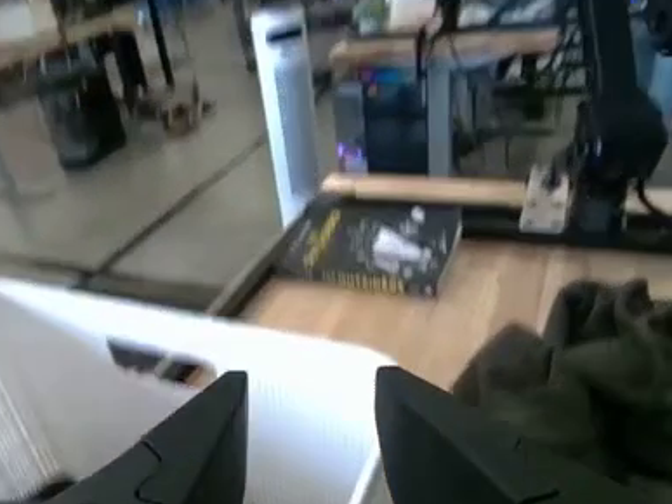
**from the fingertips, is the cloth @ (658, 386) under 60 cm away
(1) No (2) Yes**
(2)

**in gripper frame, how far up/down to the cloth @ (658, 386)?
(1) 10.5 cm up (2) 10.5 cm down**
(2)

